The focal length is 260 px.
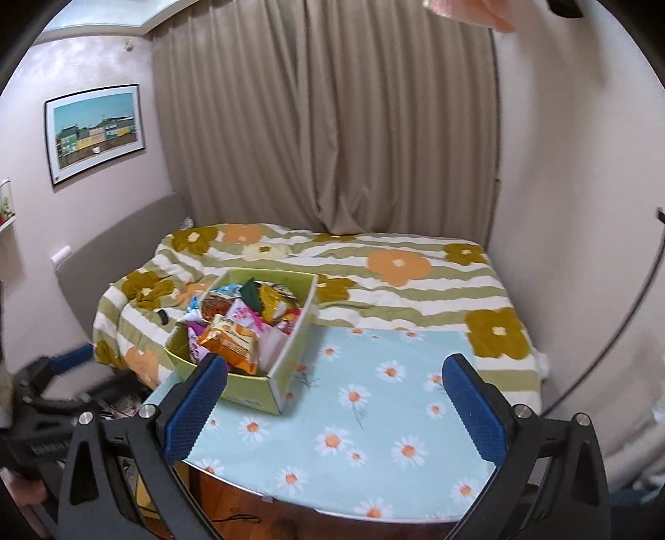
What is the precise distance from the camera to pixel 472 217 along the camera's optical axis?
134.2cm

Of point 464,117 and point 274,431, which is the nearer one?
point 274,431

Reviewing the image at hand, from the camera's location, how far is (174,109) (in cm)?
113.4

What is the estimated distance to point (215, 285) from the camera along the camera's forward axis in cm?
59.2

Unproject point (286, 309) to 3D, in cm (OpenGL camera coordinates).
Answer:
(-9.9, -5.7, -54.9)

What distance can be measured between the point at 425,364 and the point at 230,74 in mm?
1722

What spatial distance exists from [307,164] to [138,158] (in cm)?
113.1

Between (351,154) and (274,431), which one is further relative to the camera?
(351,154)

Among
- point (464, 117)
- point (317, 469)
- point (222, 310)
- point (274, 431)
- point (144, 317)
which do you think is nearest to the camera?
point (317, 469)

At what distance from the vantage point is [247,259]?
1.244 m

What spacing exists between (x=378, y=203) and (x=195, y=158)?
4.025ft

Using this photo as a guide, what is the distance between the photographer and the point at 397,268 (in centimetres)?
109.7

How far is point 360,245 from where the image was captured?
1271 millimetres

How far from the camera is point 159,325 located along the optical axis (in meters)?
0.901

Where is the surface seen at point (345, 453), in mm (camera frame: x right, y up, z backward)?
(21, -281, -354)

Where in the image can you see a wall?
[582,208]

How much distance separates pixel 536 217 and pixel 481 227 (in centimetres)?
53.4

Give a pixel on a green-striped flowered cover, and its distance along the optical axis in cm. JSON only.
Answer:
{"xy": [395, 266], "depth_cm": 110.3}

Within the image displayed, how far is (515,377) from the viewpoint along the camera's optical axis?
1.924ft

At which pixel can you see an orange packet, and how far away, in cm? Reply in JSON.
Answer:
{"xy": [229, 341], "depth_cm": 39.9}
